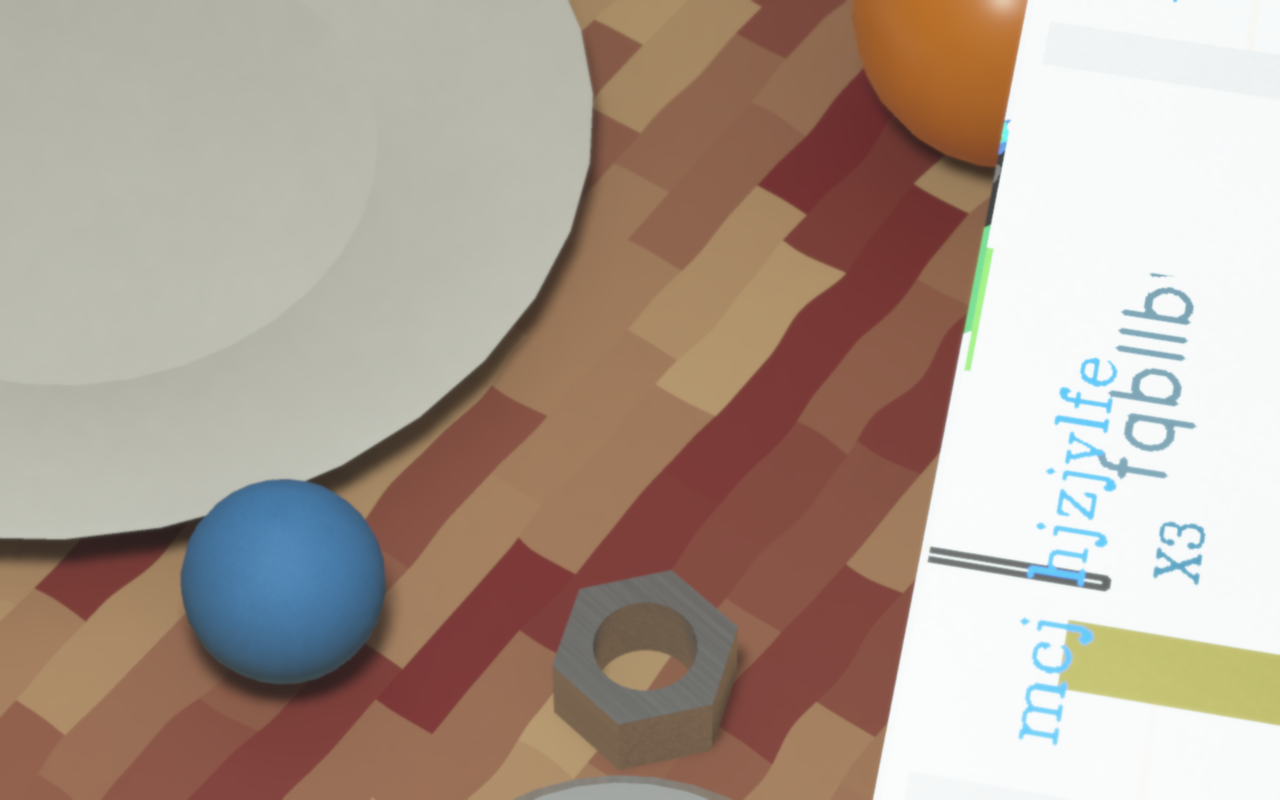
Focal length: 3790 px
Question: Give me the direct distance from the ball at <283, 581> to the nut at <647, 626>. [centimeters] No need to be exact. Write numbers in words.
Answer: Seven centimetres

Question: Which is nearest the camera out of the surface at <1233, 208> and the surface at <627, 344>?
Answer: The surface at <1233, 208>

Question: Estimate depth: the ball at <283, 581>. [centimeters] No need to be exact. Write numbers in words.
Answer: Seventy-two centimetres

Question: Tell me how far into the scene the nut at <647, 626> sits, measured from the camera. [centimeters] No need to be exact. Write numbers in words.
Answer: Seventy-four centimetres

Question: How far into the scene is the surface at <6, 407>, counting from the camera? [centimeters] No need to be exact. Write numbers in words.
Answer: Seventy-eight centimetres

Question: What's the z-distance of the surface at <1245, 592> from the camera? [centimeters] No need to be exact. Write numbers in words.
Answer: Forty centimetres

